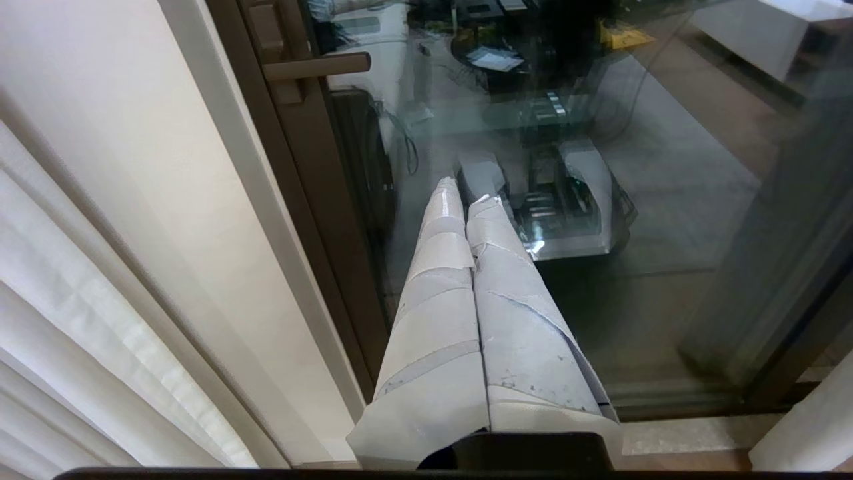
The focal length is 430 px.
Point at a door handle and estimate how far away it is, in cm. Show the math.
Pixel: (316, 66)
Edges: (264, 73), (371, 60)
Apparent size = sqrt((371 - 264)**2 + (73 - 60)**2) = 108 px
Physical size ~ 11.8 cm
Depth = focal length * physical size / apparent size = 430 * 11.8 / 108 = 47.0 cm
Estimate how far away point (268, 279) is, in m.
0.586
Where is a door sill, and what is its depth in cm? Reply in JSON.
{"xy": [686, 433], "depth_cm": 111.7}
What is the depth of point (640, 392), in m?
1.140
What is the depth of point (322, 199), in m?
0.604
